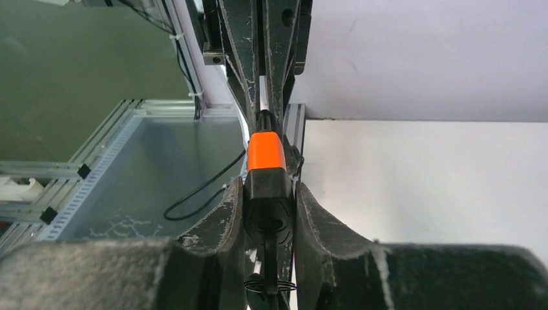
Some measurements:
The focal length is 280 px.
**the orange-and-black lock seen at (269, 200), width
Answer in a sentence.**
The orange-and-black lock seen at (269, 200) has a width of 0.7 inches.

